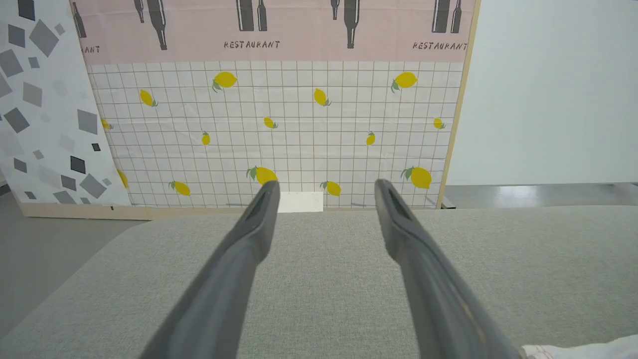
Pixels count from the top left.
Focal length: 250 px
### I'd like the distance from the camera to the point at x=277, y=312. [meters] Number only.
0.245

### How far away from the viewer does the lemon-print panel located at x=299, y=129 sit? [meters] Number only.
0.847

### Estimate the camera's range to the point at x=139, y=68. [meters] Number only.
0.765

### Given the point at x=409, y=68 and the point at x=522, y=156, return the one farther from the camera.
point at x=522, y=156

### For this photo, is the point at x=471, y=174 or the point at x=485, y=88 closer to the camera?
point at x=485, y=88

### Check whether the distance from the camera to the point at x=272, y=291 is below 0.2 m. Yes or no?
No.

